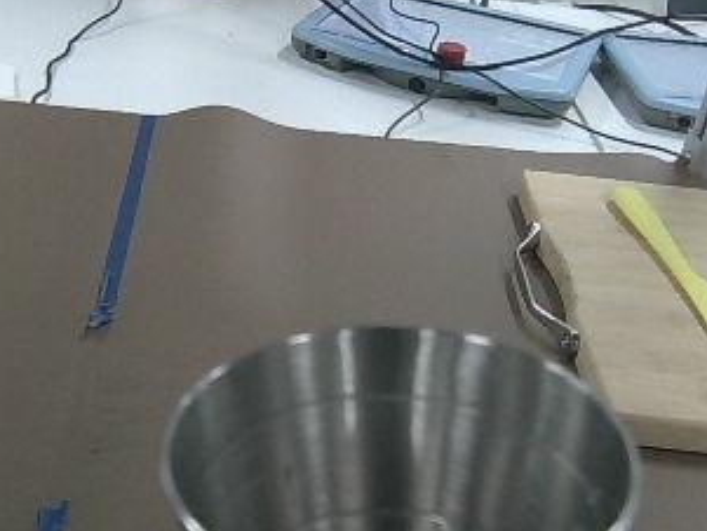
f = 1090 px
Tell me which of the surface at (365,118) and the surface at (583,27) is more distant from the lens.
The surface at (583,27).
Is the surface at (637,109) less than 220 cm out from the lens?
Yes.
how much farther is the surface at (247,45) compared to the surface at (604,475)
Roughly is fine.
93 cm.
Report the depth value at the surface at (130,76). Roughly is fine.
103 cm.
